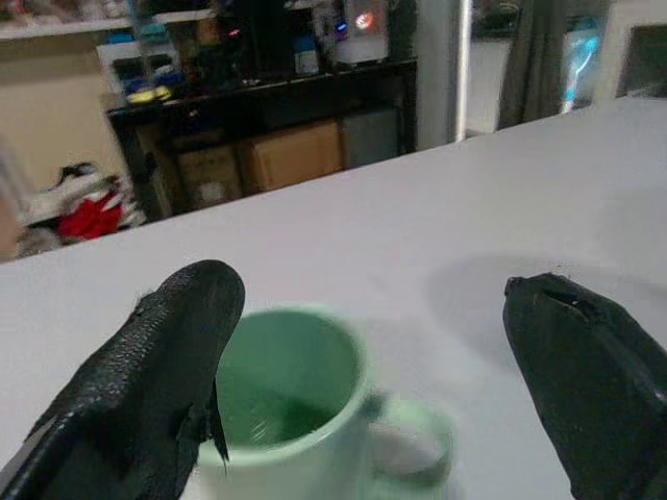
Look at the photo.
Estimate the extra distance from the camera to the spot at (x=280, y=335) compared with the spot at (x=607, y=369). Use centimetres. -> 13.8 cm.
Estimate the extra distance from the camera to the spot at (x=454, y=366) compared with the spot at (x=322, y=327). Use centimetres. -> 5.9 cm.
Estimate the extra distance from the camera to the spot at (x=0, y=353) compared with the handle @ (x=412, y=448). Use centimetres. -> 10.1 cm.
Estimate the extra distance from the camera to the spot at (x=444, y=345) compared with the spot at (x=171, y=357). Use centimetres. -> 20.4 cm.
